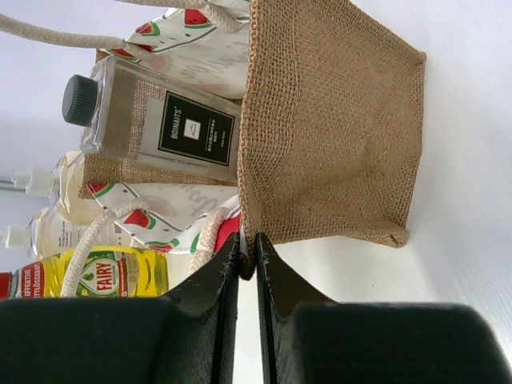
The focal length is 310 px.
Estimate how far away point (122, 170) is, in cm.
26.2
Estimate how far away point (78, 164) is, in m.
0.350
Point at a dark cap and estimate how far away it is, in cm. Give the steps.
Location: (81, 94)
Edge pixels: (74, 123), (85, 77)
Size in the image = sqrt((85 - 74)^2 + (123 - 77)^2) = 47 px
Actual size: about 3.4 cm
Depth = focal length * actual size / size in the image = 310 * 3.4 / 47 = 22.4 cm
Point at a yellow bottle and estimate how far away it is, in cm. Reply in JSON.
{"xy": [116, 271], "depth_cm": 40.8}
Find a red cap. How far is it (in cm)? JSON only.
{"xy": [4, 276], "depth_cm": 33.6}
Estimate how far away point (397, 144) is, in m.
0.198
